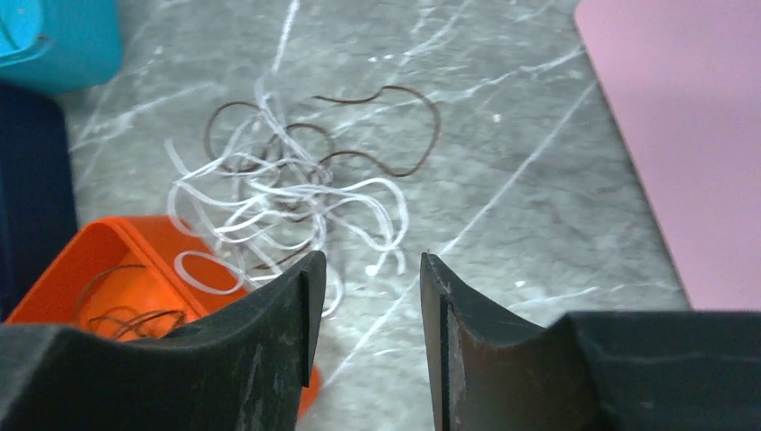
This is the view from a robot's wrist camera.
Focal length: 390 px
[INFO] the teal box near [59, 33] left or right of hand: left
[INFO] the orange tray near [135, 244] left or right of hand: left
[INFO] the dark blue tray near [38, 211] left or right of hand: left
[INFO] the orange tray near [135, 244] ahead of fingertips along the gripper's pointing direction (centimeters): 5.7
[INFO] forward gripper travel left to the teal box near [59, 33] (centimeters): 17.8
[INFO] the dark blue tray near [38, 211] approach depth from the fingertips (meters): 0.104
